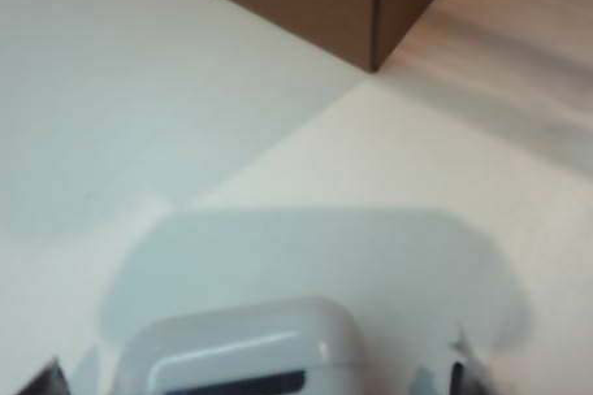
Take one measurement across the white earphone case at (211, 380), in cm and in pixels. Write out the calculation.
Physical span: about 4.8 cm
Edge pixels: (116, 380), (362, 380)
Span in pixels = 362 - 116 = 246 px
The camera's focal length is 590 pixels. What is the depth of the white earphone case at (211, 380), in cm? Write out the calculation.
Distance from the camera = focal length * physical span / span in pixels = 590 * 4.8 / 246 = 11.5 cm
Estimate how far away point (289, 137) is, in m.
0.142
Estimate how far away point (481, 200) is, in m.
0.131
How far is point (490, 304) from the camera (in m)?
0.119
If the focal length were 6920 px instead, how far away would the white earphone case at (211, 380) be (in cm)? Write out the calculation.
Distance from the camera = focal length * physical span / span in pixels = 6920 * 4.8 / 246 = 135.0 cm
